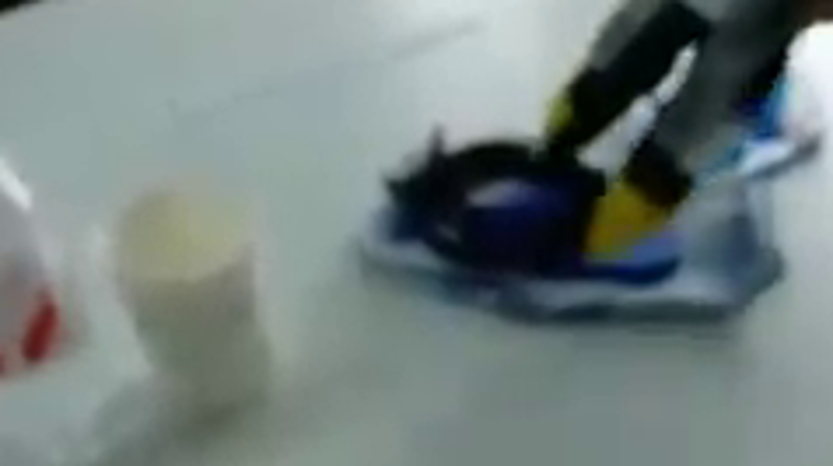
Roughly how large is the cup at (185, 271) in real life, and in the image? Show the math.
Actual size ~ 9.8 cm
Opposite edges: (172, 187), (208, 411)
Size in pixels = sqrt((208 - 172)**2 + (411 - 187)**2) = 227 px
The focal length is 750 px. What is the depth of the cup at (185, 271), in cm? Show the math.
Distance from the camera = focal length * actual size / size in pixels = 750 * 9.8 / 227 = 32.4 cm
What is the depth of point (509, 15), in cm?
70.0
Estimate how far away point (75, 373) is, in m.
0.334
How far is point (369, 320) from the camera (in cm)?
35.8
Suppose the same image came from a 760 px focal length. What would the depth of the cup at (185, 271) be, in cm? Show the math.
Distance from the camera = focal length * actual size / size in pixels = 760 * 9.8 / 227 = 32.8 cm
